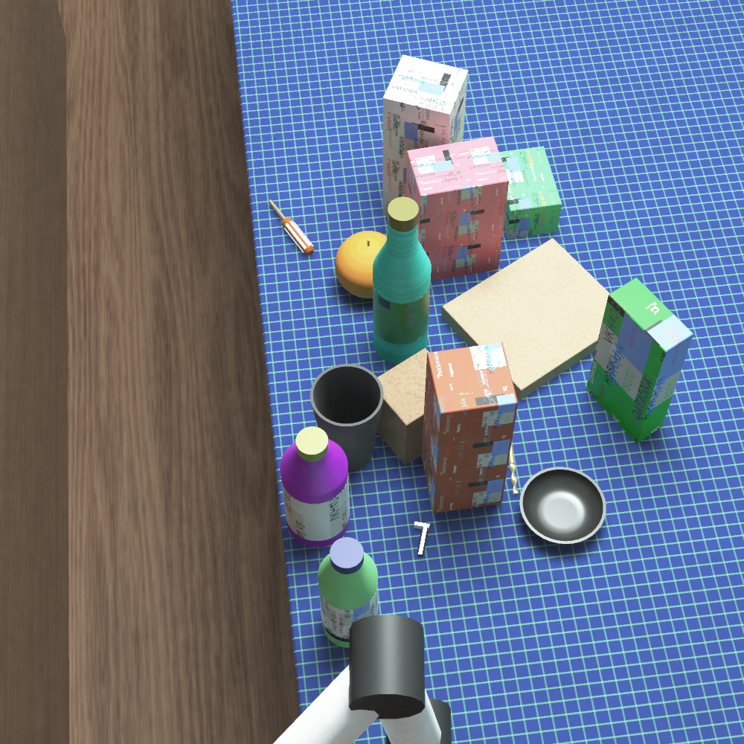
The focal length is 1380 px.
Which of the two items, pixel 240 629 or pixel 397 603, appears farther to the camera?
pixel 240 629

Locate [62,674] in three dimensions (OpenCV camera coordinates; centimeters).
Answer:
(-46.0, 45.0, 205.4)

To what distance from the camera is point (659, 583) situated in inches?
54.00

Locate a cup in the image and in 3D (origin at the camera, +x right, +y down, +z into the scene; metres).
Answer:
(349,405), at (-0.024, 0.034, 1.429)

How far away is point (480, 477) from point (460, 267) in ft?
0.980

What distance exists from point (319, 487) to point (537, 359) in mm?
322

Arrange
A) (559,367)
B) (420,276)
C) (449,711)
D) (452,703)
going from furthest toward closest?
1. (559,367)
2. (420,276)
3. (452,703)
4. (449,711)

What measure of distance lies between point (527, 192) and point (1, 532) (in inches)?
30.72

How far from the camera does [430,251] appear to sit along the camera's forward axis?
152.6cm

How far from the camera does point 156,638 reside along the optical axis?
213.6 centimetres

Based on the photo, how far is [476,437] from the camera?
50.91 inches

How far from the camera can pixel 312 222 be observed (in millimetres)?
1621

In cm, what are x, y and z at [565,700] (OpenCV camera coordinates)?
(18.4, 31.1, 130.7)

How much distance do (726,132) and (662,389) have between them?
46.5 centimetres

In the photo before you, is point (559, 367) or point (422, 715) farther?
point (559, 367)

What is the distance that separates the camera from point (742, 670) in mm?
1322

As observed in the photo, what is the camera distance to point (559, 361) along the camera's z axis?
1487mm

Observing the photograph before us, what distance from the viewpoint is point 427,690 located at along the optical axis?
1.313 metres
